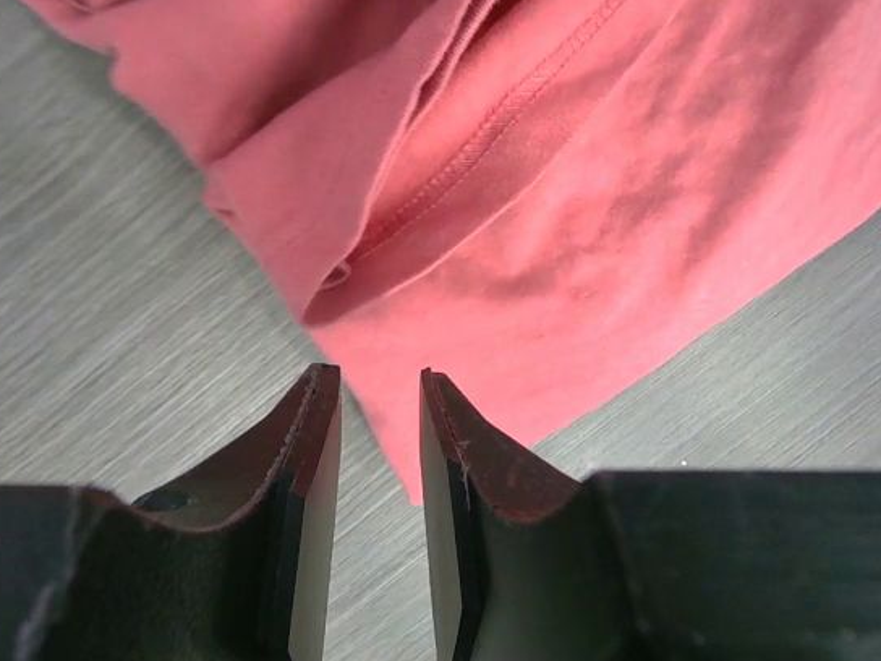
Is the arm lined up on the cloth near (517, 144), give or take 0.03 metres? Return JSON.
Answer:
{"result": false}
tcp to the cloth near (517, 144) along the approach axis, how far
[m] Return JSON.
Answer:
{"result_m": 0.047}
